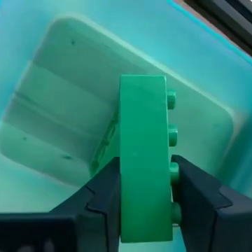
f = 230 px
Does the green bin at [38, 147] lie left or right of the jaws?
left

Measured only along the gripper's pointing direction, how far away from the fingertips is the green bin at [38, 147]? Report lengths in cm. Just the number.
4.8

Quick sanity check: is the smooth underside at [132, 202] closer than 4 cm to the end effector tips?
yes

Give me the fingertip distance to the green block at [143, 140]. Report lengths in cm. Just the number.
2.4

